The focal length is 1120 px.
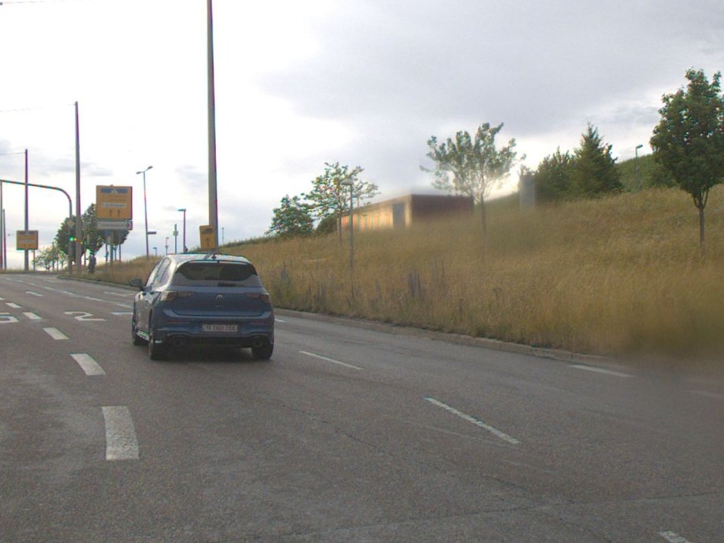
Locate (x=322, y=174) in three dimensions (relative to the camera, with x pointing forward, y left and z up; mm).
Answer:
(55928, 1961, 4637)

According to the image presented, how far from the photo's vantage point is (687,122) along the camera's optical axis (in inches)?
1294

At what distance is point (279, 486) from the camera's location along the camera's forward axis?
23.9 ft

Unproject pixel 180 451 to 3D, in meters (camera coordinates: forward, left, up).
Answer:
(8.57, 1.39, -1.30)

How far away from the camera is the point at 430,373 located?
14.3m

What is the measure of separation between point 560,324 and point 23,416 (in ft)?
34.4

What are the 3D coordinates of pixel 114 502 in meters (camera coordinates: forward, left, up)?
(6.87, 1.51, -1.34)

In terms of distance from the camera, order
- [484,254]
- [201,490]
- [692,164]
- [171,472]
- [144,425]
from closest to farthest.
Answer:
[201,490], [171,472], [144,425], [692,164], [484,254]

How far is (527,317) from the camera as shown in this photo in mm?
20244

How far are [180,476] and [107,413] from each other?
3.20 m

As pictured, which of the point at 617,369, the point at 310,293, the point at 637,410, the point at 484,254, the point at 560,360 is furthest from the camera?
the point at 484,254

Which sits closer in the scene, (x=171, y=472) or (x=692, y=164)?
(x=171, y=472)

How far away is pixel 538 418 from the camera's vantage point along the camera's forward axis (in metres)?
10.3

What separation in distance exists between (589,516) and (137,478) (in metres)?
3.09

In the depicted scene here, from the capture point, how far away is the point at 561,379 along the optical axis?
14.2m

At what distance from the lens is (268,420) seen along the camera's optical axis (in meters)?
10.1

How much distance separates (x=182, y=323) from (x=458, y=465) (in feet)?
24.7

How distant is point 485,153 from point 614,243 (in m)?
6.17

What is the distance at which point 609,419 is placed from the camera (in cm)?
1031

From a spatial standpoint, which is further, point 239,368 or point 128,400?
point 239,368

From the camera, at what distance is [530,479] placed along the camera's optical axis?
7390mm

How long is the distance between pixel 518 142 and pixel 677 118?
10.2 m

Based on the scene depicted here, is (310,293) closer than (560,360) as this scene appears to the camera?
No
